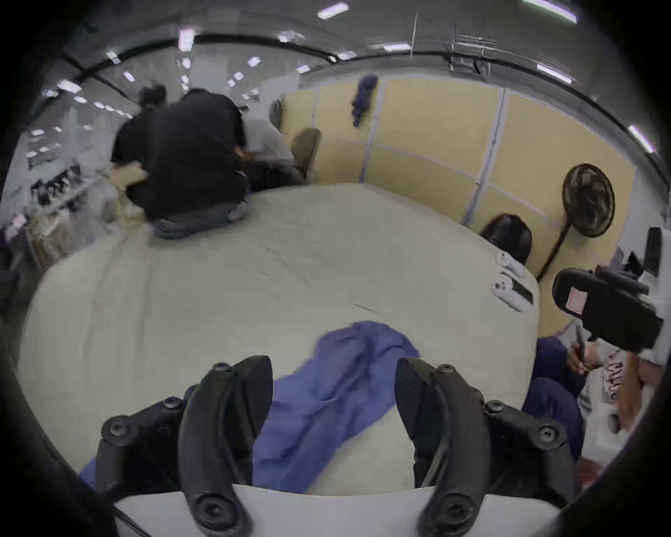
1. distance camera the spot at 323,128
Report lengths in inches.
73.2in
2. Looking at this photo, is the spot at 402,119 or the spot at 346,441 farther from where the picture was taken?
the spot at 402,119
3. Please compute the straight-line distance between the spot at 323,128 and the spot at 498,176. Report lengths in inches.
71.8in
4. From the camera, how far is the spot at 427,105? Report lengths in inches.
39.1in
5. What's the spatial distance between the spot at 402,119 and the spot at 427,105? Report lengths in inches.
9.6in
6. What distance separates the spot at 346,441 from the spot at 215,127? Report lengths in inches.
33.4in
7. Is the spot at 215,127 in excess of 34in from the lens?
no
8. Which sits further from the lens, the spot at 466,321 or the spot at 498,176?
the spot at 498,176
